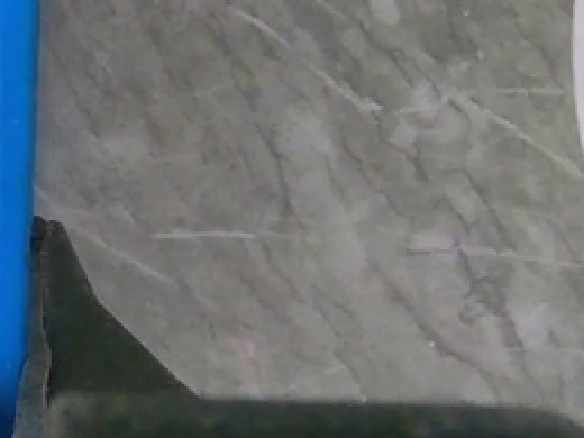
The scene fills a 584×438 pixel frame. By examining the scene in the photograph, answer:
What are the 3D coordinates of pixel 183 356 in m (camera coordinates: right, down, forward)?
(-0.033, 0.041, 0.298)

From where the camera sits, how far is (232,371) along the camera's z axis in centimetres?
29.5

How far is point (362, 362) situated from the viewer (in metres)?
0.281

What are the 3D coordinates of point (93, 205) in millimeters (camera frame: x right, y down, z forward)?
(-60, -4, 291)

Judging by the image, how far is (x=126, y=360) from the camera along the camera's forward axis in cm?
9.0

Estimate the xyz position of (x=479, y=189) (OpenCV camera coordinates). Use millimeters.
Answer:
(44, -8, 257)

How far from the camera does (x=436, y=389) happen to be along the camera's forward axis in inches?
10.91

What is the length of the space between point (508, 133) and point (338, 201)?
4.6cm

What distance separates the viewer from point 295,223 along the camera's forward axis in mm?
274

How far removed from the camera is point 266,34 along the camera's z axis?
25.9 centimetres

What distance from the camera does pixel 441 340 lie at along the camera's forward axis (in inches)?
10.73

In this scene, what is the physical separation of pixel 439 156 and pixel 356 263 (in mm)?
37

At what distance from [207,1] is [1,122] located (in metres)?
0.191

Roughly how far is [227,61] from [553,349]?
10.7cm

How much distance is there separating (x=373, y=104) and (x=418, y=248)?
39 millimetres

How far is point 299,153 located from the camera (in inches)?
10.50

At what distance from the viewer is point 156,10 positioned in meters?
0.266

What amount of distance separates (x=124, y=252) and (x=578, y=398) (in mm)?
124
